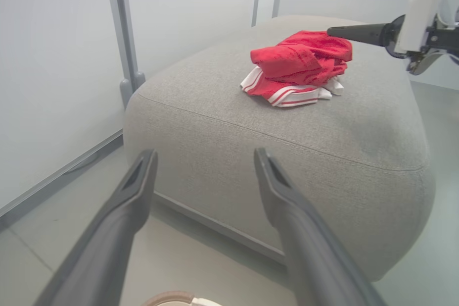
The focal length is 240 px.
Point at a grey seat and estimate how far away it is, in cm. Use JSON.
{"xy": [346, 144], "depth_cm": 33.9}
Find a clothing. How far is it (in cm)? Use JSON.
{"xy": [300, 64], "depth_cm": 36.1}
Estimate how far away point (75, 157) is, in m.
0.71
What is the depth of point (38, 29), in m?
0.52
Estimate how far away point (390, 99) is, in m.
0.42
